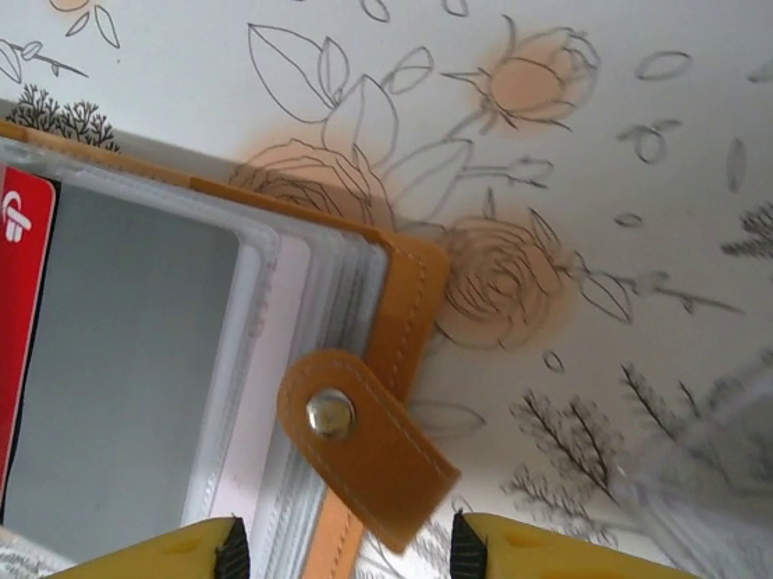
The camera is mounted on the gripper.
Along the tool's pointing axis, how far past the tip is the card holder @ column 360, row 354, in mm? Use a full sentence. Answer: Counting only the direction the gripper points, the card holder @ column 360, row 354 is ahead of the jaw tips by 29 mm.
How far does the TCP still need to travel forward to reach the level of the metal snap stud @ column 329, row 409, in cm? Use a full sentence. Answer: Only counting the approach direction, the metal snap stud @ column 329, row 409 is forward of the fingertip plane by 1.6 cm.
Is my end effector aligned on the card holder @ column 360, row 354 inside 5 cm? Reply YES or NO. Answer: YES
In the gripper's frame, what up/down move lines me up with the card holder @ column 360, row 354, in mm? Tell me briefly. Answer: The gripper should go 21 mm up.
